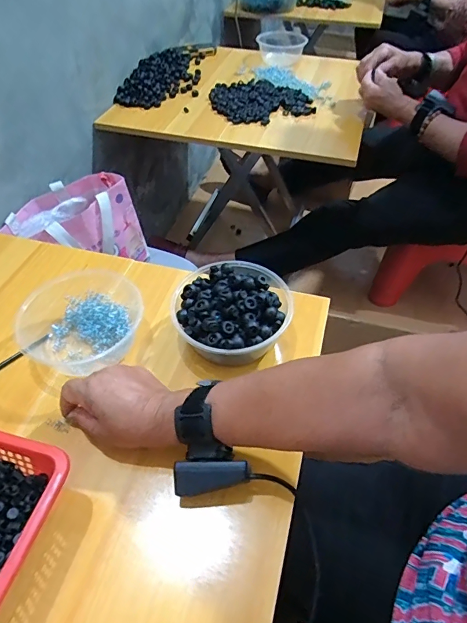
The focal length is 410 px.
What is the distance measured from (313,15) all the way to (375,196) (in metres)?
0.953

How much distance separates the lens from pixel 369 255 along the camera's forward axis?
4.252 ft

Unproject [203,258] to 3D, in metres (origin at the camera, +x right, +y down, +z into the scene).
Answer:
(-0.088, -0.156, 1.211)

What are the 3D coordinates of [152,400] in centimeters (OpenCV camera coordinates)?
(-7.9, 8.6, 39.8)

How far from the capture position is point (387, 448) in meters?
0.306

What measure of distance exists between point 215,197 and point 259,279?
99.3cm

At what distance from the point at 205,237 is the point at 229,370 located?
997 mm

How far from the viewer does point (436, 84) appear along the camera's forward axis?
0.989 m

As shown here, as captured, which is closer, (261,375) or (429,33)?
(261,375)

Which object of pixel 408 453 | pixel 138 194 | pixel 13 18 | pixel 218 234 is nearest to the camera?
pixel 408 453

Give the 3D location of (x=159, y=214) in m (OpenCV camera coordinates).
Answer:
(-0.256, -0.333, 1.410)

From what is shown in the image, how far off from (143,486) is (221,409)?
0.405 feet

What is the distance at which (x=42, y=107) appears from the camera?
0.789 meters

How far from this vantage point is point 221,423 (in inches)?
14.15

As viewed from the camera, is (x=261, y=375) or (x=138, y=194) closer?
(x=261, y=375)

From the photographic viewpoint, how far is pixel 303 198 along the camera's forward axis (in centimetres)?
151.9

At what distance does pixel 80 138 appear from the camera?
35.81 inches

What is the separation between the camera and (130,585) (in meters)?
0.349

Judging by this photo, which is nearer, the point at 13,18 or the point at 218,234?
the point at 13,18

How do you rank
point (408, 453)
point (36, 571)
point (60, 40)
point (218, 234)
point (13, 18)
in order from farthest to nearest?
point (218, 234) → point (60, 40) → point (13, 18) → point (36, 571) → point (408, 453)

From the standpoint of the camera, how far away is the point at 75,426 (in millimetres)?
441

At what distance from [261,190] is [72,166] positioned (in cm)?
79.7

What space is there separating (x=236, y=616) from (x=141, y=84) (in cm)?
105.7
